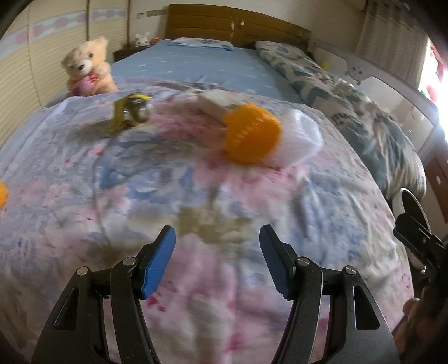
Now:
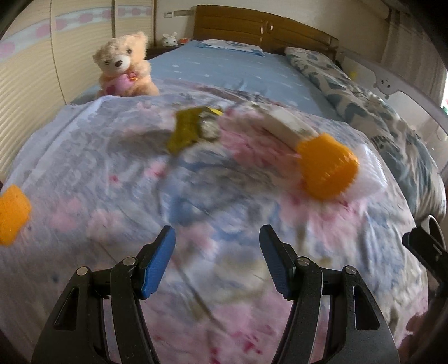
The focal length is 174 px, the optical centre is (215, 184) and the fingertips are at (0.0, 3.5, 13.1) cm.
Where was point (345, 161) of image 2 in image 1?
[257, 121]
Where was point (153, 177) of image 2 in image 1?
[94, 156]
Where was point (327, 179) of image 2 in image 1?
[241, 140]
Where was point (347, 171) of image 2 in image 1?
[266, 131]
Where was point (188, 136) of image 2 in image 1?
[121, 120]
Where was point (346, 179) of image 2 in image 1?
[269, 141]
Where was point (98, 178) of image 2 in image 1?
[57, 162]
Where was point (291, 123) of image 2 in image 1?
[221, 100]
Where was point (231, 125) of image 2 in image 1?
[168, 110]
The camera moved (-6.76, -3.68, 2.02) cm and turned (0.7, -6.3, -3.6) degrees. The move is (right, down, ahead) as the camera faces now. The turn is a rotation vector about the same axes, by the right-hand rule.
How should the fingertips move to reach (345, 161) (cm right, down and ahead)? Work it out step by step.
Match in image 1: (257, 121)
Lens distortion: too large to triangulate
Depth ~ 14.5 cm
Right of the camera ~ 13.7 cm
Down from the camera ~ -2.3 cm
From the fingertips = (right, down, depth) - fingertips = (13.7, -2.3, 14.5) - (0.0, 3.5, 13.1) = (13.7, -5.8, 1.4) cm
Is that point where the fingertips would close? no
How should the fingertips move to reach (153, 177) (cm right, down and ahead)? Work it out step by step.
Match in image 1: (94, 156)
Lens distortion: too large to triangulate
Depth ~ 18.3 cm
Right of the camera ~ -7.0 cm
Down from the camera ~ -0.7 cm
From the fingertips = (right, down, depth) - fingertips = (-7.0, -0.7, 18.3) - (0.0, 3.5, 13.1) = (-7.0, -4.2, 5.2) cm
Is that point where the fingertips would close? no
